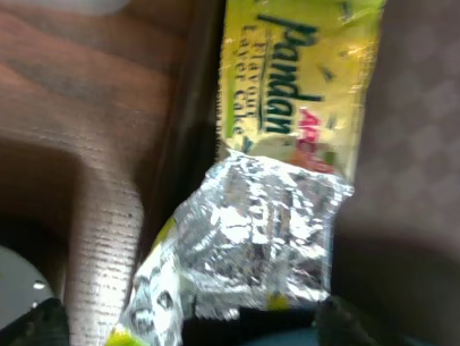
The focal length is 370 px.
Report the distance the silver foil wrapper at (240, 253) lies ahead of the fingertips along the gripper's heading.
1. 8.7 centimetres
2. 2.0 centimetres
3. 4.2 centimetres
3
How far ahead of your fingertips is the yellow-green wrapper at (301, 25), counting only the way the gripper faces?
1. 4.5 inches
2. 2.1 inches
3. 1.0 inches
2
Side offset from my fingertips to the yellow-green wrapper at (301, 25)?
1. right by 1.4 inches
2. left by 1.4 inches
1
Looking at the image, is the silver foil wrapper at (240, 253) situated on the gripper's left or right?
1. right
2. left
1
